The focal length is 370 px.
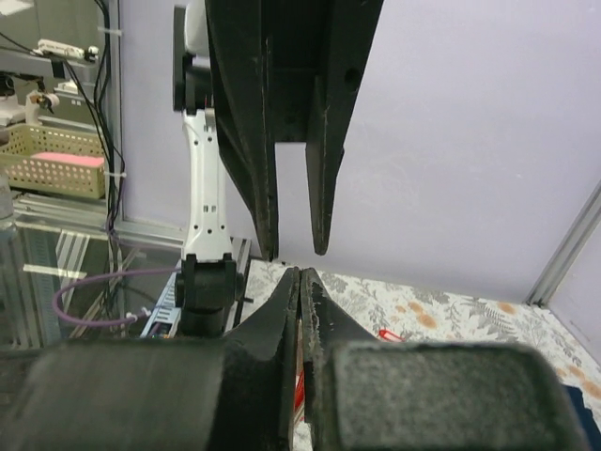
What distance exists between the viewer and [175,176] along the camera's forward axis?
763 mm

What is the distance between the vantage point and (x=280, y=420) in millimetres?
61

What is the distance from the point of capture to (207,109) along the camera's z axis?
46.6cm

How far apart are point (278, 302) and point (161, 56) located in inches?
26.90

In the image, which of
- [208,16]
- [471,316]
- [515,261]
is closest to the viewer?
[208,16]

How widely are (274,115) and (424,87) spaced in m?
0.584

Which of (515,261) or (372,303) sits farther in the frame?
(515,261)

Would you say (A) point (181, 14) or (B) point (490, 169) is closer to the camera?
(A) point (181, 14)

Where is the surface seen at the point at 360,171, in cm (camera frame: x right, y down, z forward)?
(11.7, -12.1, 76.4)

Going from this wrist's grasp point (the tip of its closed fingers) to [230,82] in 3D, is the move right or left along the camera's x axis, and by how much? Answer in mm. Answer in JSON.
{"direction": "left", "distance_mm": 29}

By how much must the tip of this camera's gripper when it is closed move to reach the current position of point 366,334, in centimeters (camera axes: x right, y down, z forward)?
(1.4, 0.4, -6.9)

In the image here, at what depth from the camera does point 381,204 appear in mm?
799

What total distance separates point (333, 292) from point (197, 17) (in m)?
0.525

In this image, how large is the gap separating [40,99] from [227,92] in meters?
1.259

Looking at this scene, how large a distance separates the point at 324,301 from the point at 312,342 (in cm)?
3.0

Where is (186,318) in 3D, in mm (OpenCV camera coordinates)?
(-166, 124, 517)

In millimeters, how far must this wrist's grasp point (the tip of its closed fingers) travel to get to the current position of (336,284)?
624

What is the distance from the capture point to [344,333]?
0.082 metres

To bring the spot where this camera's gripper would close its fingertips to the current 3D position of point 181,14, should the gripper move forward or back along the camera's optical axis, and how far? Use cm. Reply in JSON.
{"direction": "forward", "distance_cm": 29.4}

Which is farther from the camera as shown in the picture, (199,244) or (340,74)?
(199,244)

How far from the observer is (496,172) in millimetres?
769

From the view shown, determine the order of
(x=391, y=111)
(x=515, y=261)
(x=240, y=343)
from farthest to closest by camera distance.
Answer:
(x=515, y=261)
(x=391, y=111)
(x=240, y=343)

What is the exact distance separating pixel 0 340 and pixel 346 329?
59.3 cm

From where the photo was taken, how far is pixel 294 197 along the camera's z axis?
791mm

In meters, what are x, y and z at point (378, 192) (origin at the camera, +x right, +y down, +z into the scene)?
(0.160, -0.080, 0.786)

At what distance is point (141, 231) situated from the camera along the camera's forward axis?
2.560 feet

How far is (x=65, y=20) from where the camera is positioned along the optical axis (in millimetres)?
1951
